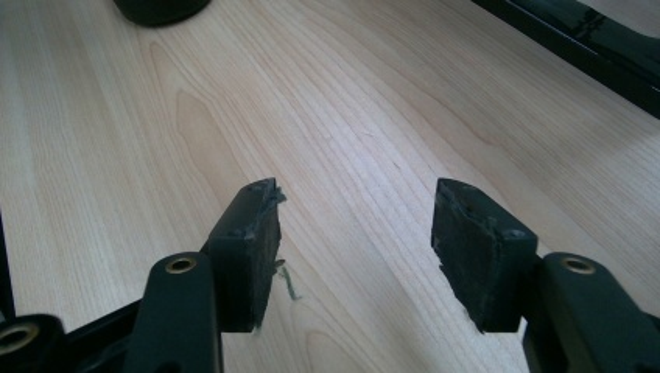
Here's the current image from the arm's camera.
From the lens, the spot at column 291, row 226 is about 0.17 meters away.
From the viewpoint of this photo, the spot at column 181, row 249 is 0.18 meters away.
Along the camera's viewing axis, the spot at column 204, row 36 is 0.25 meters out.
